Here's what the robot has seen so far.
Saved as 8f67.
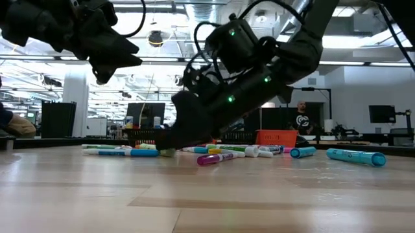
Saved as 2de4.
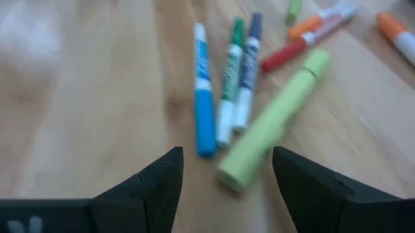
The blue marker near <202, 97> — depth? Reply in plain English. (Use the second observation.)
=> I'd say 5.5 inches.
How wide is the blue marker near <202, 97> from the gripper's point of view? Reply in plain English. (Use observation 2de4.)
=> I'd estimate 0.5 inches.
